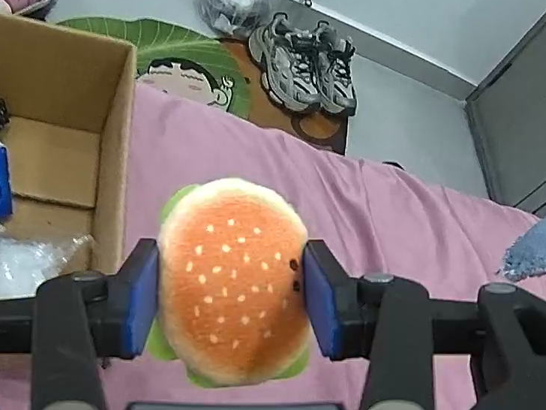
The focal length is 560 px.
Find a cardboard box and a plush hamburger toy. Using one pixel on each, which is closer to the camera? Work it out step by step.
Cardboard box: pixel (66, 84), depth: about 37.1 cm
Plush hamburger toy: pixel (232, 312), depth: about 13.0 cm
Compare the depths: 13.0 < 37.1
Closer to the camera: plush hamburger toy
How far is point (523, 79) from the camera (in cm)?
143.3
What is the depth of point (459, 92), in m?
1.615
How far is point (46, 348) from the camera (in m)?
0.076
